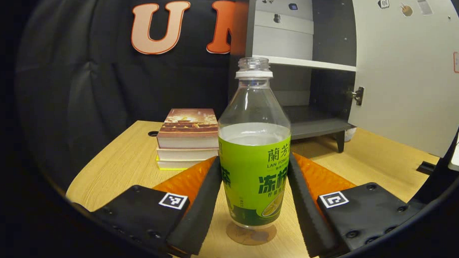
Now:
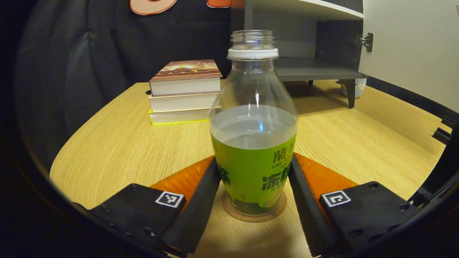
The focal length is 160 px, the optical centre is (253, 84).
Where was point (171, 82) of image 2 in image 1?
[176, 138]
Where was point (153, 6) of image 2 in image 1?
[154, 46]
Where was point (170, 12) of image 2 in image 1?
[171, 54]
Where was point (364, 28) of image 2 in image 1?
[356, 82]
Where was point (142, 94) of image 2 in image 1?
[146, 134]
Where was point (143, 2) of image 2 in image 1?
[144, 39]
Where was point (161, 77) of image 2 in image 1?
[166, 132]
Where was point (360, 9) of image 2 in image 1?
[353, 62]
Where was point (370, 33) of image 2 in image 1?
[361, 88]
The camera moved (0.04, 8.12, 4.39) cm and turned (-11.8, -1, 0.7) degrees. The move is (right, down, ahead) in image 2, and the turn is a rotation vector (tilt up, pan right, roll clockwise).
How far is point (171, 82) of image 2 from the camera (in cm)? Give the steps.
In image 1: (176, 138)
Lens distortion: too large to triangulate
Depth by eye ≈ 31.0 cm
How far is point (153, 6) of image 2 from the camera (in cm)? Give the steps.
In image 1: (154, 46)
Lens distortion: too large to triangulate
Depth by eye ≈ 57.9 cm
